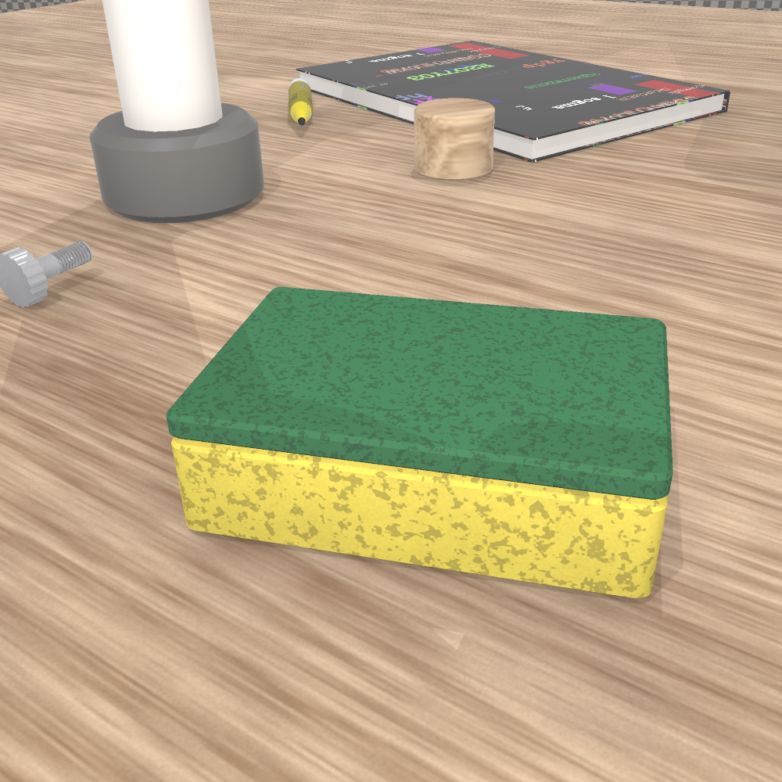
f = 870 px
> open gripper how much for the cylinder seen at (453, 138), in inches? Number only.
1.4
> How much distance separates the camera from the cylinder seen at (453, 138), in inches? Number only.
15.3
> Pick the farther one: the book seen at (521, 95) or the bolt seen at (34, 273).
book
